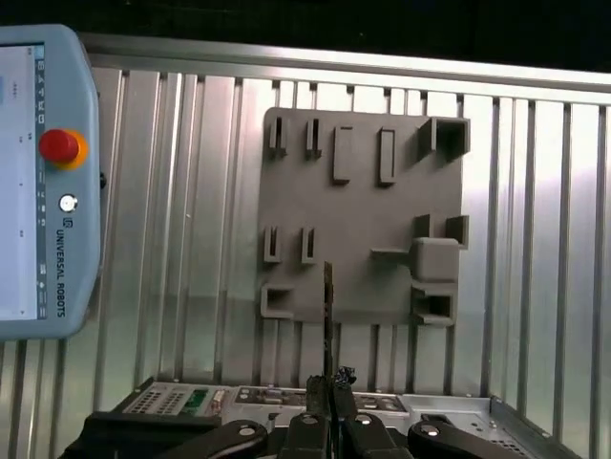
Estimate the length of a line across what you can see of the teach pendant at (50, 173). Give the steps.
Physical size ≈ 29.1 cm
Edge pixels: (50, 25), (50, 338)
Size in pixels = 338 − 25 = 313 px
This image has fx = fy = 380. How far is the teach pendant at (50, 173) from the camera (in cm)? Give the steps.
Distance from the camera = focal length × physical size / size in pixels = 380 × 29.1 / 313 = 35.3 cm
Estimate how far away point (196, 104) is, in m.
0.40
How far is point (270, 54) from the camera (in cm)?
39.8
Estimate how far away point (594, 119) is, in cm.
40.9
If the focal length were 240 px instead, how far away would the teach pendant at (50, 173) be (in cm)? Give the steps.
Distance from the camera = focal length × physical size / size in pixels = 240 × 29.1 / 313 = 22.3 cm
